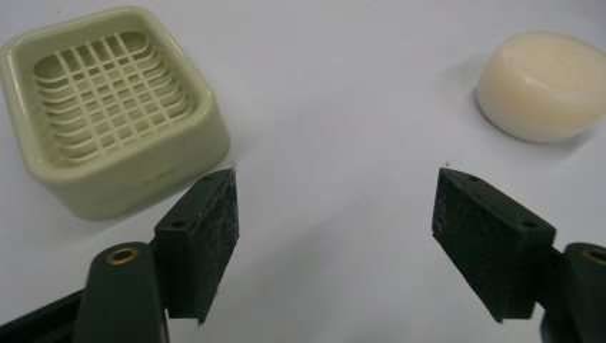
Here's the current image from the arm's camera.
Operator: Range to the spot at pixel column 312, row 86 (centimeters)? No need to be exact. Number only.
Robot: 21
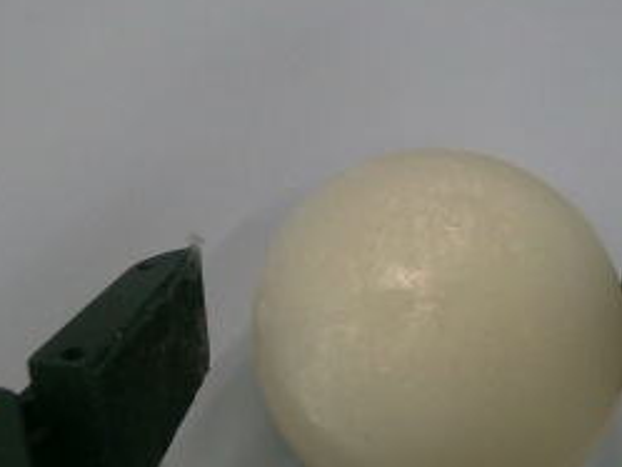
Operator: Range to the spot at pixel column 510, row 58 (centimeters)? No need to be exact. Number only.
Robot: 15
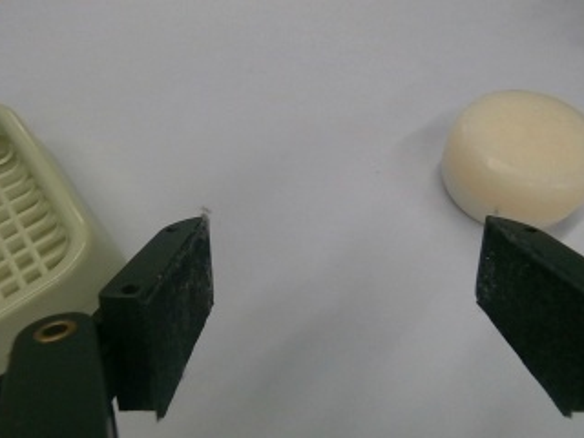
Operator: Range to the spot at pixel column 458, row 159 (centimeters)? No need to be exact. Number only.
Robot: 17
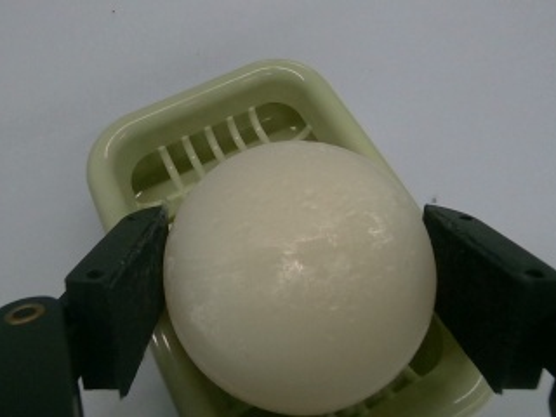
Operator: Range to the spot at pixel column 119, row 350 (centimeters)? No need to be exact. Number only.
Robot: 7
